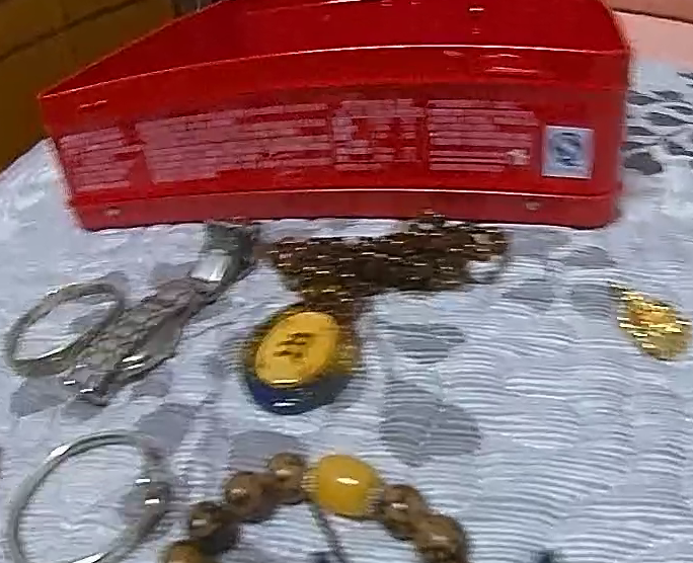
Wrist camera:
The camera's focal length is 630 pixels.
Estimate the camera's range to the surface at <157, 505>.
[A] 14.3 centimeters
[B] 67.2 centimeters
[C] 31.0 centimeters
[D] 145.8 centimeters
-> A
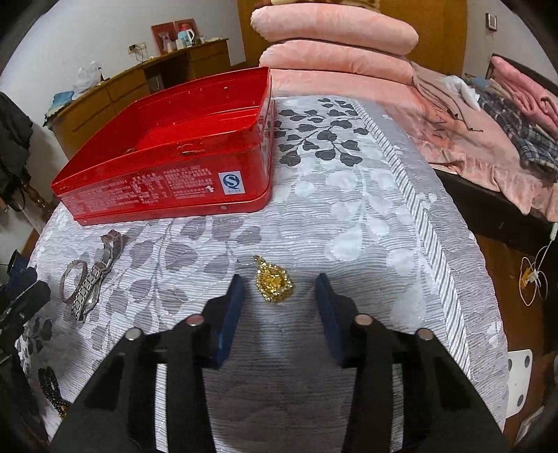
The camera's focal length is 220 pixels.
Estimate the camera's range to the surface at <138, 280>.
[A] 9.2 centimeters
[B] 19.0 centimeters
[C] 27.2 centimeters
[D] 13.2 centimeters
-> D
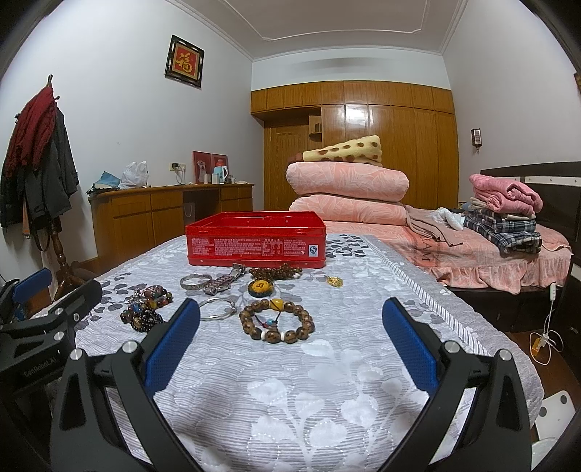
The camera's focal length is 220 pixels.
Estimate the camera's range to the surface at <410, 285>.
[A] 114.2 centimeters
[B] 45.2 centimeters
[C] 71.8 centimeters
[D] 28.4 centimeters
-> D
